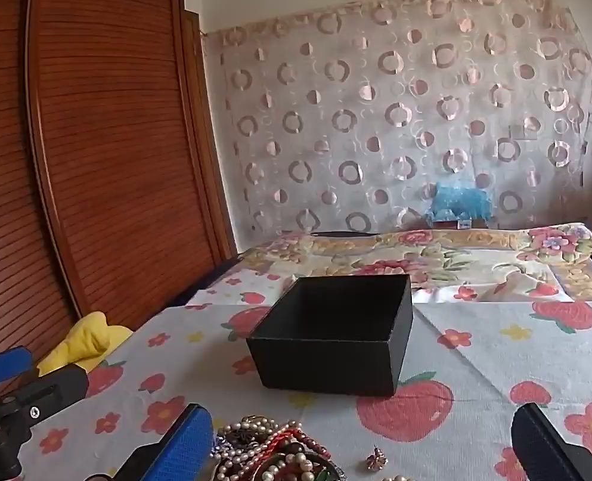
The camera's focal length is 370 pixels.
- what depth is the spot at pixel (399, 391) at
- 28.0 cm
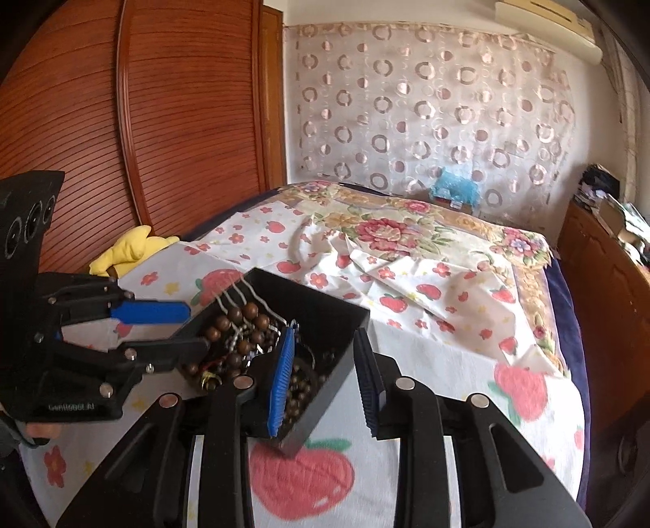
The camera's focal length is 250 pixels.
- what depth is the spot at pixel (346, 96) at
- 160.5 cm
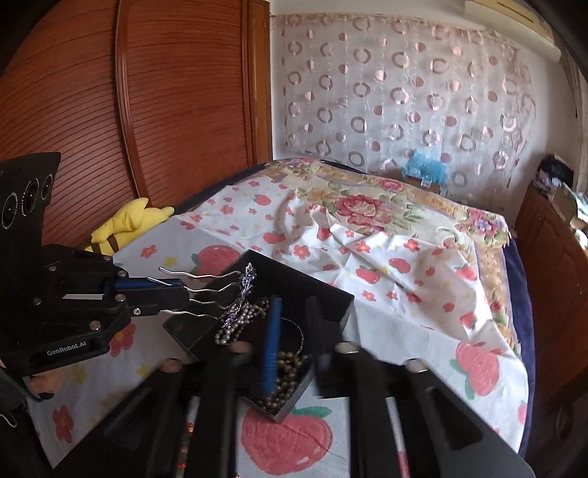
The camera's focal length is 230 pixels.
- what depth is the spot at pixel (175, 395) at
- 5.3 cm
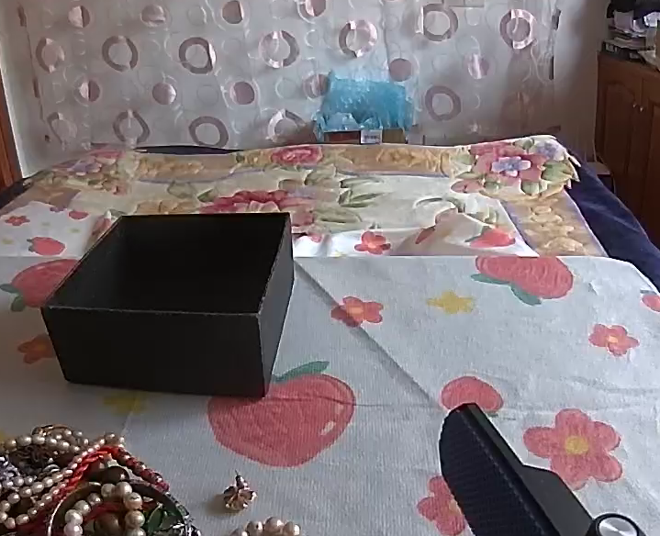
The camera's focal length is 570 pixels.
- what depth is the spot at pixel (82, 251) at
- 104.3 cm
